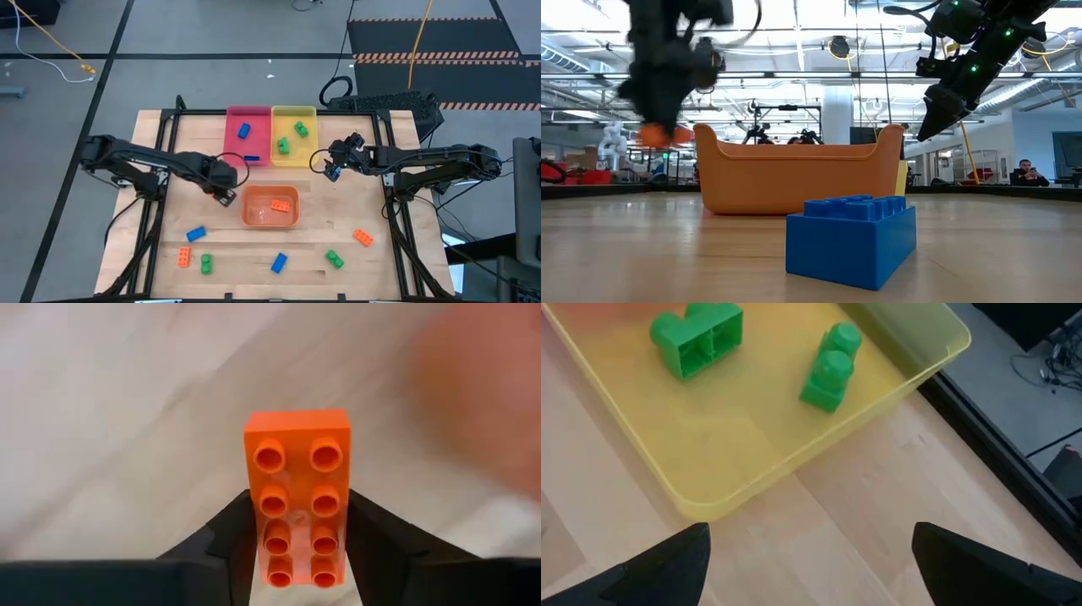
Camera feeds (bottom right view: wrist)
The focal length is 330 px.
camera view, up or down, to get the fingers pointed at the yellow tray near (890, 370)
up
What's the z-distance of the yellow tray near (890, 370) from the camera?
11.9 in
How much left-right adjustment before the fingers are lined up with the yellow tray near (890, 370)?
3.6 in right
